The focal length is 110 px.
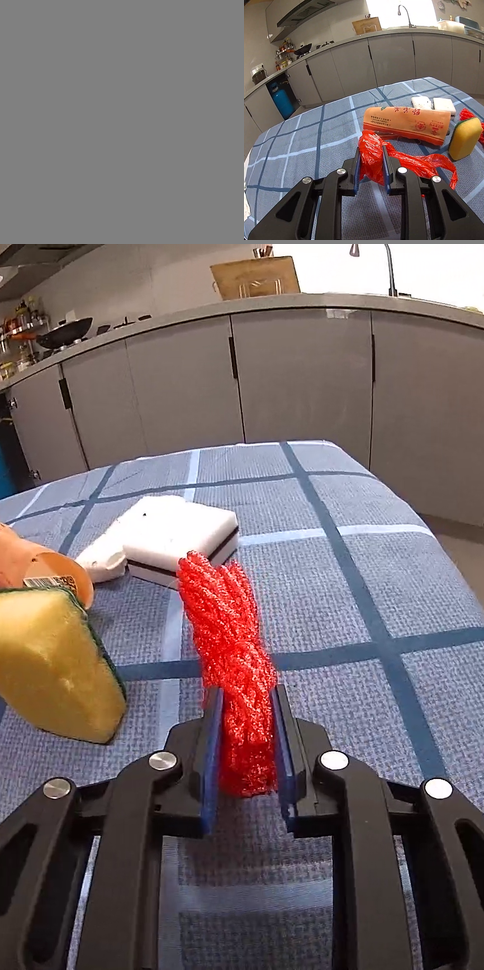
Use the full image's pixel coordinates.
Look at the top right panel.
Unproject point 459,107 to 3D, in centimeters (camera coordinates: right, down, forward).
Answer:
(26.7, -3.6, 23.5)

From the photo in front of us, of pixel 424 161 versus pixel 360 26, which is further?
pixel 360 26

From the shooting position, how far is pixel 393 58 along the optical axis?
98.1 cm

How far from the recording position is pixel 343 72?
120.1 centimetres

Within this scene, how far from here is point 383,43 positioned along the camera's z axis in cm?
90.5

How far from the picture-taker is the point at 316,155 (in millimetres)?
234

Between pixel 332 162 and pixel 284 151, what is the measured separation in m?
0.18

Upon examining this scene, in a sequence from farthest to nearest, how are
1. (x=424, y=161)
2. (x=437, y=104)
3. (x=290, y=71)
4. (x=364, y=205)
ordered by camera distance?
1. (x=290, y=71)
2. (x=437, y=104)
3. (x=364, y=205)
4. (x=424, y=161)

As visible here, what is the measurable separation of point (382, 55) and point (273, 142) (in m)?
1.11

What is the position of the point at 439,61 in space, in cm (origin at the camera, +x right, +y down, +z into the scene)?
(75.1, -59.1, 84.6)

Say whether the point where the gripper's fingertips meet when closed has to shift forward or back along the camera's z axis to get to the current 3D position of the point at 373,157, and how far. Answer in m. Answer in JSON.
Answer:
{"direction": "back", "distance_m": 0.029}

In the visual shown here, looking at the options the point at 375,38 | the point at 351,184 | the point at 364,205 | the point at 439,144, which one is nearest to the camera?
the point at 351,184

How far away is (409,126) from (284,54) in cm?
246.6

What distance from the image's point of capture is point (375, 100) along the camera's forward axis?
35.0cm

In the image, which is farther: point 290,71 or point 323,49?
point 290,71

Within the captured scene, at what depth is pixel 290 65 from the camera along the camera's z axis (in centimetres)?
124.9

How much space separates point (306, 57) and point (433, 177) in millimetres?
1557

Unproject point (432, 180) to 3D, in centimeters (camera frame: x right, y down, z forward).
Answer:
(4.6, 4.1, 6.0)

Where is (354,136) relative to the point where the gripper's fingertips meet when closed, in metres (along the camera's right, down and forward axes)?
(-0.027, 0.001, 0.119)

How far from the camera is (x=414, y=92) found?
34.5 centimetres

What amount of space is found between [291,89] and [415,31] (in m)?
1.90

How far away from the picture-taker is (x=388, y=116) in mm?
199

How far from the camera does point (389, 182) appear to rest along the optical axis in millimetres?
68

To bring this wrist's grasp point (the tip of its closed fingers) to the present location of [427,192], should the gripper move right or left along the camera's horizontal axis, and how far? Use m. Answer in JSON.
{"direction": "right", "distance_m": 0.037}

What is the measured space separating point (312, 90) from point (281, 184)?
149.6cm

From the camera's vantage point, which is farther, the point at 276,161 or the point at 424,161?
the point at 276,161

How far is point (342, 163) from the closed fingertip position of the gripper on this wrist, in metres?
0.10
